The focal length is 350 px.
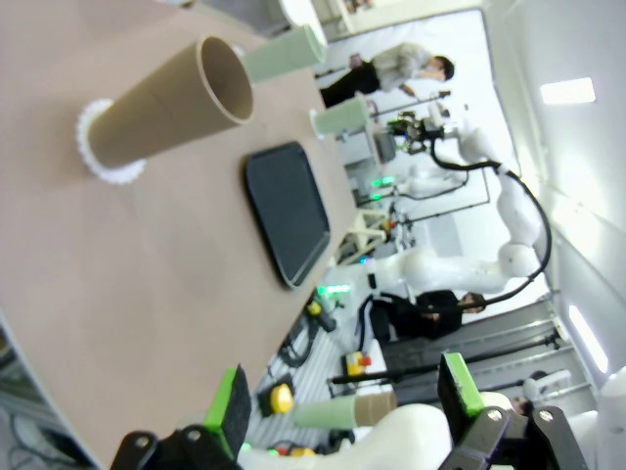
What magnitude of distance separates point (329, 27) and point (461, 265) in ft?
11.305

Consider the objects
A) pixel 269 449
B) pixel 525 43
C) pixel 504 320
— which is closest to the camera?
pixel 269 449

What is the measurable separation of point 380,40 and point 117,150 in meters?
3.609

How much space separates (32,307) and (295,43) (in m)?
0.594

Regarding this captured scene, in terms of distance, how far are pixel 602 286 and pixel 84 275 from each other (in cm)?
399.1

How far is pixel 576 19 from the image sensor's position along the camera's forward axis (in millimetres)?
1816

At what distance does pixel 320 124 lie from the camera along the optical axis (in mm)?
1050

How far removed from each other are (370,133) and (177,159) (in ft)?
6.930

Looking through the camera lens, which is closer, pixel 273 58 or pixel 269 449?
pixel 273 58

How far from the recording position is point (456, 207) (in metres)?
3.223

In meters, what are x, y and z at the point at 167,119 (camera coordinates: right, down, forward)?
(-0.120, -0.099, 0.266)

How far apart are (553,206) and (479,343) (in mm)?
1850

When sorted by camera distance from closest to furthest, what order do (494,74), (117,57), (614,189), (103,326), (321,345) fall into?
(103,326) → (117,57) → (321,345) → (614,189) → (494,74)

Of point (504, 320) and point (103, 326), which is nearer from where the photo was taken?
point (103, 326)

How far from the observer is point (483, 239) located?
3.294 metres

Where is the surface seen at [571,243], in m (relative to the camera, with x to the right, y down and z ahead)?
(2.924, 0.032, 3.291)

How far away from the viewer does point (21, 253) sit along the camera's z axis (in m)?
0.217

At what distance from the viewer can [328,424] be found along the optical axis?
828mm

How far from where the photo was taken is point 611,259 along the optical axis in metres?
2.454

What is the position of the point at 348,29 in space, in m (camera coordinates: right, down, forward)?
(0.375, -2.244, 3.333)

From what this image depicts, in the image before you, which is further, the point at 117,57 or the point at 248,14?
the point at 248,14

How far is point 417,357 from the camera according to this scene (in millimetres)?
3762

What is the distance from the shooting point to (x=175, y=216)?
1.358ft
